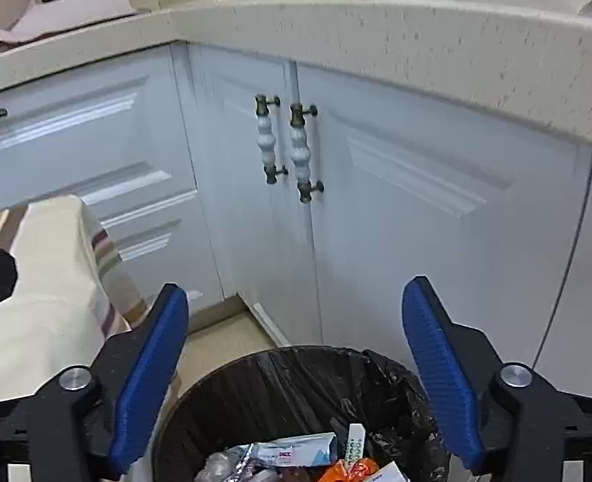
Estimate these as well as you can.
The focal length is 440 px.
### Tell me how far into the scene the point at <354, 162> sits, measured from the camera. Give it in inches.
16.9 in

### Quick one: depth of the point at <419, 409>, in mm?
381 mm

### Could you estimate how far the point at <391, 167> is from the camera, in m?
0.381 m

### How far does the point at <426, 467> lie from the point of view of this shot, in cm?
34.5 cm

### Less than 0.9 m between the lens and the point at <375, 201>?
yes

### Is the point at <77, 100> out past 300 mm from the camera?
yes

